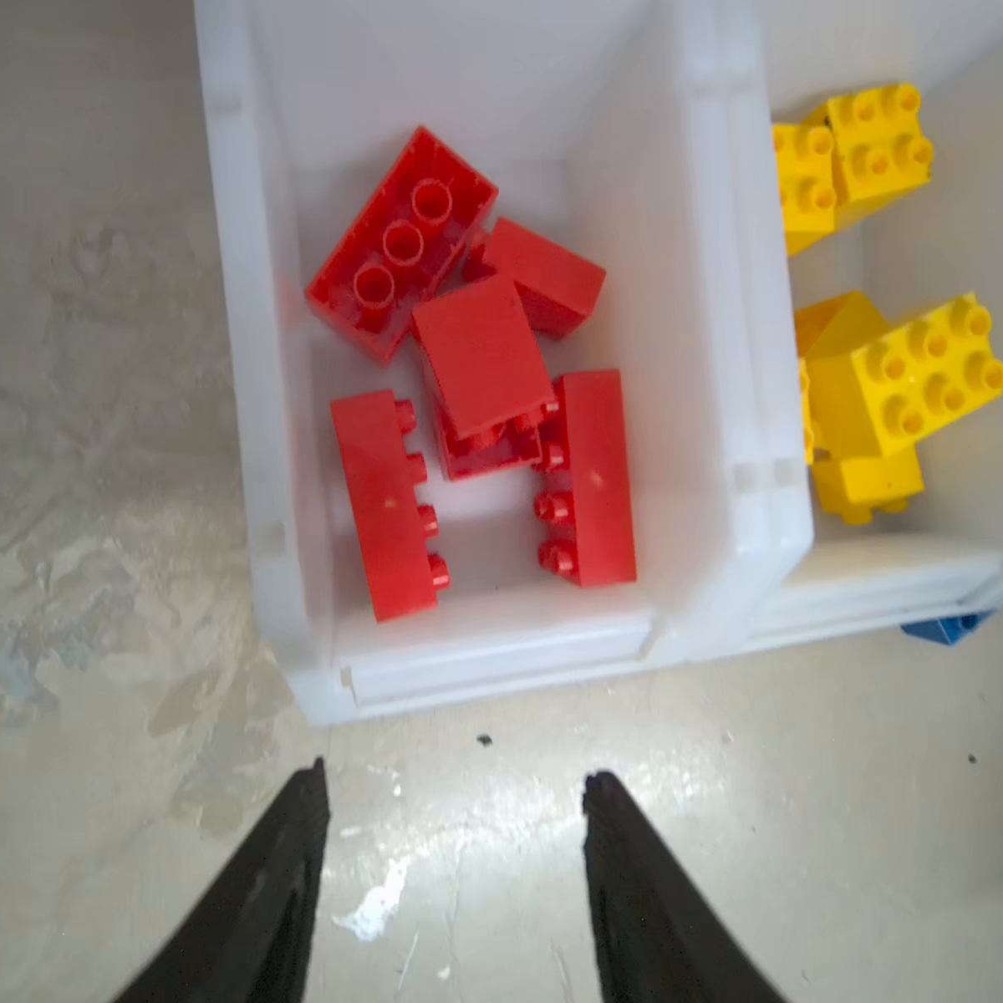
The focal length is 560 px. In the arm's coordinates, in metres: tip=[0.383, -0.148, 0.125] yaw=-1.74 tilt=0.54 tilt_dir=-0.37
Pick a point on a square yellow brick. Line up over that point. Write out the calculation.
Square yellow brick: pixel (801, 144)
Going straight down, the gripper lands at: (427, 689)
Error right in the image ≈ 0.115 m
Error up in the image ≈ 0.155 m
Image right, in the arm's axes = (cos(yaw), sin(yaw)) = (cos(-1.74), sin(-1.74)) = (-0.168, -0.986)
Image up, in the arm's axes = (-sin(yaw), cos(yaw)) = (0.986, -0.168)
Move = error right × image right + error up × image up = 0.115 × (-0.168, -0.986) + 0.155 × (0.986, -0.168) = (0.134, -0.139) m
Target = tip + move = (0.383, -0.148) + (0.134, -0.139) = (0.517, -0.287) m
Length of the move = √(0.134² + (-0.139)²) = 0.193 m
Lined up to begin with (within 0.02 m)? 0.193 ≥ 0.02, so no
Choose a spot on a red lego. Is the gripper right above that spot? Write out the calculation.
Red lego: pixel (399, 248)
Going straight down, the gripper lands at: (427, 689)
Error right in the image ≈ -0.008 m
Error up in the image ≈ 0.130 m
Image right, in the arm's axes = (cos(yaw), sin(yaw)) = (cos(-1.74), sin(-1.74)) = (-0.168, -0.986)
Image up, in the arm's axes = (-sin(yaw), cos(yaw)) = (0.986, -0.168)
Move = error right × image right + error up × image up = -0.008 × (-0.168, -0.986) + 0.130 × (0.986, -0.168) = (0.130, -0.014) m
Target = tip + move = (0.383, -0.148) + (0.130, -0.014) = (0.513, -0.162) m
Length of the move = √(0.130² + (-0.014)²) = 0.131 m
Lined up (within 0.02 m)? 0.131 ≥ 0.02, so no
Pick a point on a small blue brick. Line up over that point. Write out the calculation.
Small blue brick: pixel (951, 628)
Going straight down, the gripper lands at: (427, 689)
Error right in the image ≈ 0.195 m
Error up in the image ≈ 0.008 m
Image right, in the arm's axes = (cos(yaw), sin(yaw)) = (cos(-1.74), sin(-1.74)) = (-0.168, -0.986)
Image up, in the arm's axes = (-sin(yaw), cos(yaw)) = (0.986, -0.168)
Move = error right × image right + error up × image up = 0.195 × (-0.168, -0.986) + 0.008 × (0.986, -0.168) = (-0.025, -0.194) m
Target = tip + move = (0.383, -0.148) + (-0.025, -0.194) = (0.358, -0.342) m
Length of the move = √((-0.025)² + (-0.194)²) = 0.196 m
Lined up to begin with (within 0.02 m)? 0.196 ≥ 0.02, so no
